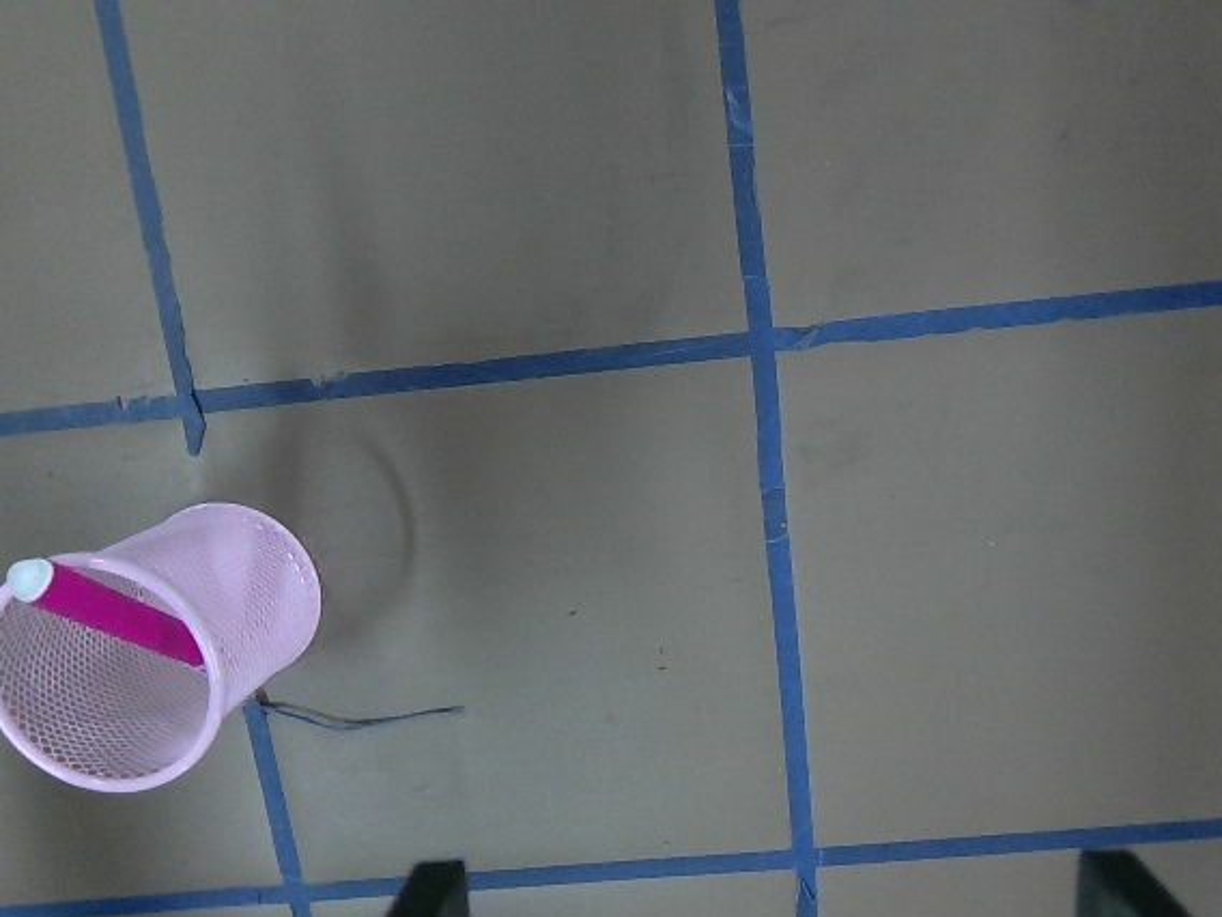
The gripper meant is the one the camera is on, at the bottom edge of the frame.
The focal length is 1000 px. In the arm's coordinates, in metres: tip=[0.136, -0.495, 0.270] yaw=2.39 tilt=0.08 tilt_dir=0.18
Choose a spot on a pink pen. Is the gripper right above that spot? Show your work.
Pink pen: pixel (39, 582)
Where the gripper would land: (752, 539)
Gap right in the image ≈ -0.232 m
Gap up in the image ≈ 0.012 m, ignoring height (the point only appears below the landing spot because of the viewpoint)
Image right, in the arm's axes = (cos(yaw), sin(yaw)) = (cos(2.39), sin(2.39)) = (-0.731, 0.683)
Image up, in the arm's axes = (-sin(yaw), cos(yaw)) = (-0.683, -0.731)
Move = gap right × image right + gap up × image up = -0.232 × (-0.731, 0.683) + 0.012 × (-0.683, -0.731) = (0.161, -0.167) m
Goal = tip + move = (0.136, -0.495) + (0.161, -0.167) = (0.297, -0.662) m
Distance to move = √(0.161² + (-0.167)²) = 0.232 m
Lined up (within 0.02 m)? 0.232 ≥ 0.02, so no
